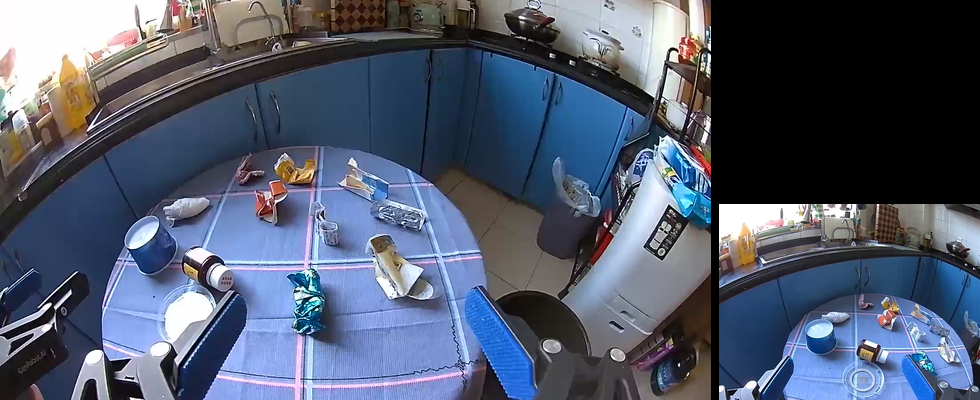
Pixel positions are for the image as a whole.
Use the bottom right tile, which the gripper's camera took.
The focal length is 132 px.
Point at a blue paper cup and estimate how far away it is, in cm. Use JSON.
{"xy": [820, 339], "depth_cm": 29.6}
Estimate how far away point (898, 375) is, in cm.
27.0
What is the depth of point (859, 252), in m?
0.53
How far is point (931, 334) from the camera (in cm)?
37.7
